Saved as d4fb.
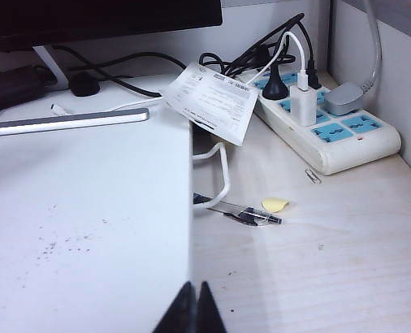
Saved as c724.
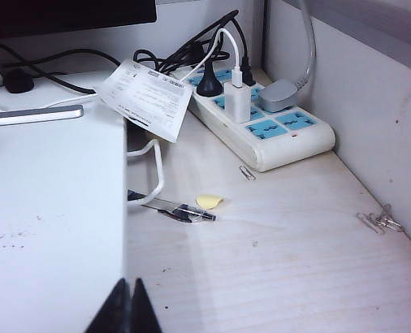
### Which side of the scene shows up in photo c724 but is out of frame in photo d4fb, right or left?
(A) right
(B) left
(A) right

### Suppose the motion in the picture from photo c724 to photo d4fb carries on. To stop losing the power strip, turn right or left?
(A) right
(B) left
(A) right

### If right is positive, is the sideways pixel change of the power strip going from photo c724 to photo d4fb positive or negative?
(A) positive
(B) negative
(A) positive

